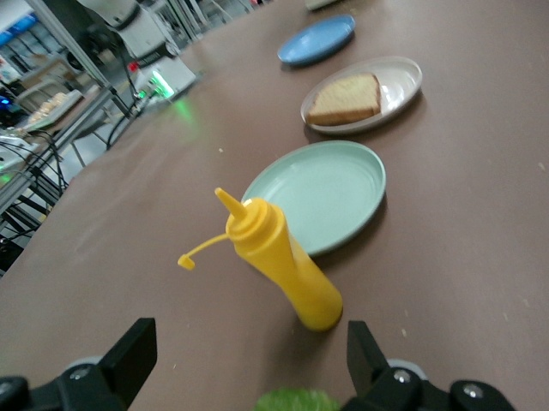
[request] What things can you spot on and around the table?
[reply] I can see a yellow squeeze bottle, a mint green plate, a slice of bread on a whitish plate, a blue dish, something bright green at the bottom edge, black gripper fingers and part of a white robot arm.
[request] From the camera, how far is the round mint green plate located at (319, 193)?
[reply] 444 mm
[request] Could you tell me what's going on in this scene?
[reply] A robot gripper is over a brown tabletop set with a yellow squeeze bottle and several plates, one of them holding a slice of bread. Part of a white robot arm with a green light stands at the far edge of the table, with metal framing and cables in the background.
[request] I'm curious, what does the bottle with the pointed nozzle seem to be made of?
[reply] Soft plastic
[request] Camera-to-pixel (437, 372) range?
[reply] 251 mm
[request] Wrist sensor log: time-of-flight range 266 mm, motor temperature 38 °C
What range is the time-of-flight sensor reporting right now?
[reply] 266 mm
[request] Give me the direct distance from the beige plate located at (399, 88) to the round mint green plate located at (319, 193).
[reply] 237 mm
